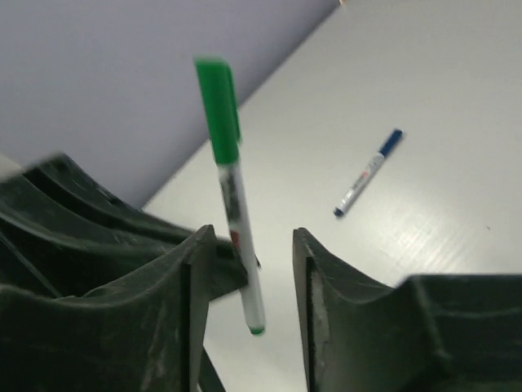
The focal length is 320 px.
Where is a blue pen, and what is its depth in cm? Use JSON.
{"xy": [367, 173], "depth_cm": 41.2}
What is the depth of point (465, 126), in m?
0.382
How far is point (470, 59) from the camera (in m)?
0.437
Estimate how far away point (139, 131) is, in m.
0.663
